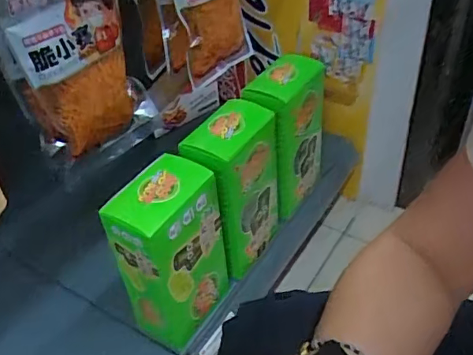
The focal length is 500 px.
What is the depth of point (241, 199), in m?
0.682
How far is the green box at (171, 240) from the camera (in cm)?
64.4
